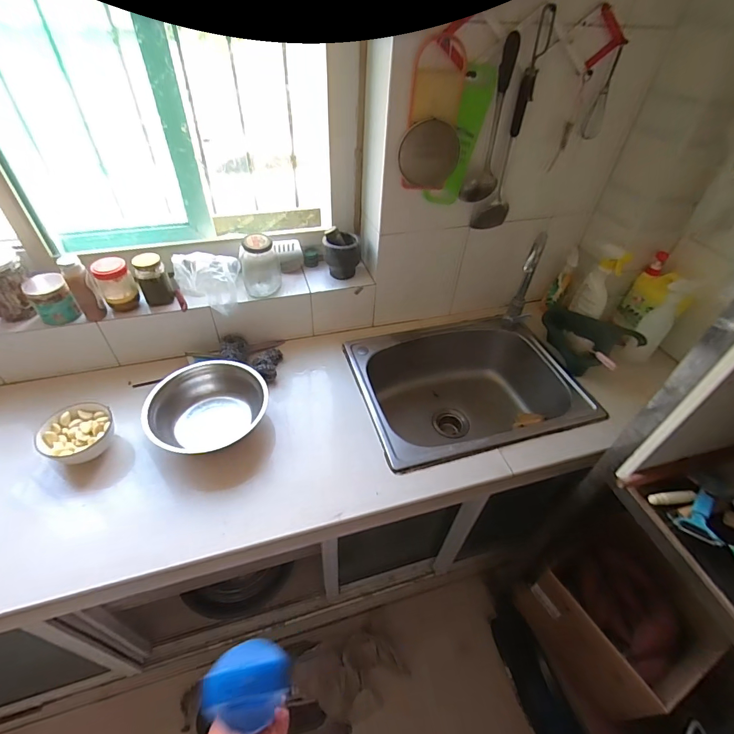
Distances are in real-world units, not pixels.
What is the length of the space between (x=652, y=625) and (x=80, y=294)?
62.56 inches

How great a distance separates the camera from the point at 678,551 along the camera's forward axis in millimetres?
669

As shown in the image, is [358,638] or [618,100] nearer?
[618,100]

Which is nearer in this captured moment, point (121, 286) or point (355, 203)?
point (121, 286)

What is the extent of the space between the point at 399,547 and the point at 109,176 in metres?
1.37

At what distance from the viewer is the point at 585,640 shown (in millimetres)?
923

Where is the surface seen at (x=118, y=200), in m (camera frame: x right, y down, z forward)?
(-0.677, -0.452, 1.069)

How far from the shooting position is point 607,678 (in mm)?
890

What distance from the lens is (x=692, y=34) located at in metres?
0.82

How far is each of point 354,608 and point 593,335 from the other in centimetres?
113.6

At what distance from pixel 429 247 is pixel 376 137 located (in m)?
0.32

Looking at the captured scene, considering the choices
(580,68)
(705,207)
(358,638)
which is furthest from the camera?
(358,638)

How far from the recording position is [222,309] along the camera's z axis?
1005mm

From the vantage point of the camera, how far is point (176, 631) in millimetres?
1194

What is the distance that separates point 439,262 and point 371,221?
0.777 ft

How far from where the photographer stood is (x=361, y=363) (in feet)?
3.53

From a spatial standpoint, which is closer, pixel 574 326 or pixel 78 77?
pixel 78 77

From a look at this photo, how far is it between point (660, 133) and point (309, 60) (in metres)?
0.90

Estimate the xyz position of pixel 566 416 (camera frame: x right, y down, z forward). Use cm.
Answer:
(51.5, 12.7, 101.5)

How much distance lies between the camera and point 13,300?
89.1cm

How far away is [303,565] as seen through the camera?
1.24m

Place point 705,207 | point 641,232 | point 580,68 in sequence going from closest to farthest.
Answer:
point 580,68 < point 705,207 < point 641,232

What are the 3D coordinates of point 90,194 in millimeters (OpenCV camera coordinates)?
(-721, -450, 1027)
